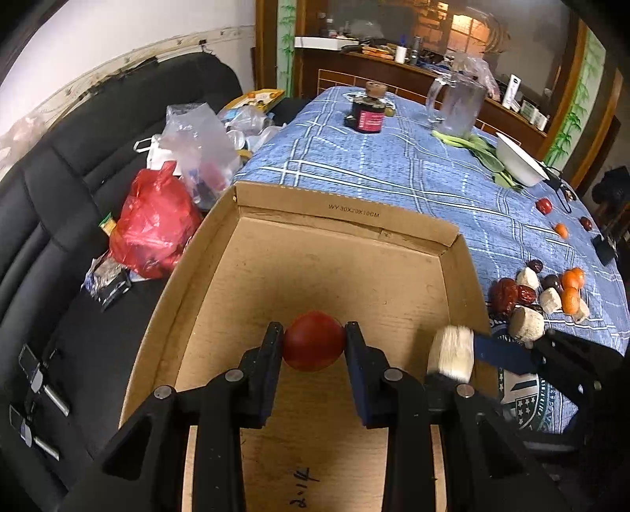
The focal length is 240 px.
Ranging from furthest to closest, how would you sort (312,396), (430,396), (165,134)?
(165,134)
(312,396)
(430,396)

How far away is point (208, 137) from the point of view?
1.700ft

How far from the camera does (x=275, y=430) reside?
114 millimetres

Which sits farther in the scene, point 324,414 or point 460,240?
point 460,240

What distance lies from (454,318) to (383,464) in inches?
4.86

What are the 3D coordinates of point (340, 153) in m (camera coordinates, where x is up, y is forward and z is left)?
(0.140, 0.278, -0.032)

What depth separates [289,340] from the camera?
0.107m

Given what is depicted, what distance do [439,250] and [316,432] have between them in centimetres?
18.5

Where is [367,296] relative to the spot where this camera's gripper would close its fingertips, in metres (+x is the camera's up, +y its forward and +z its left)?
(0.012, 0.047, -0.040)

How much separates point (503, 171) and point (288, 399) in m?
0.530

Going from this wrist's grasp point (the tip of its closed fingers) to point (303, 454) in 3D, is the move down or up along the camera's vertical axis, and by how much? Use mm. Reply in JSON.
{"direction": "down", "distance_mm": 73}

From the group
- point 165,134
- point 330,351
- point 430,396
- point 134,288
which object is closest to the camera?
point 430,396

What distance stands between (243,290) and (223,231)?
5.4cm

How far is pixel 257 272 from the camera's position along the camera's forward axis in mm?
178

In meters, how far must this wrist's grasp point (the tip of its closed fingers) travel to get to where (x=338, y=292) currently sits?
0.051

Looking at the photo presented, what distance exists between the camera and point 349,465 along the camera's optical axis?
10.5cm

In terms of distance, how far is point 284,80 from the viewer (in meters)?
1.110

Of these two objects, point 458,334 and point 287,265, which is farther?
point 287,265

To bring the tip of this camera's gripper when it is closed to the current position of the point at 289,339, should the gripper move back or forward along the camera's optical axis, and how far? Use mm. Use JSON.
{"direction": "back", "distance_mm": 23}

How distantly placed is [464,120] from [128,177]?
0.963m

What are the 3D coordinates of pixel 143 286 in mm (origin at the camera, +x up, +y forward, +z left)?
(-56, 531, 461)

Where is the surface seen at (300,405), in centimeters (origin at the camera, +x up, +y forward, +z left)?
(-8.2, 12.6, 0.8)

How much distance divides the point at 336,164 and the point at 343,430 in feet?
0.863

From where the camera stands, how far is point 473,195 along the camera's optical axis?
0.913 feet

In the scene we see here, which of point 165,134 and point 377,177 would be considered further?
point 165,134

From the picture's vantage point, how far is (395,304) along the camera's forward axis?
17.6cm

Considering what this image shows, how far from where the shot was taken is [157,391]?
6.2 cm
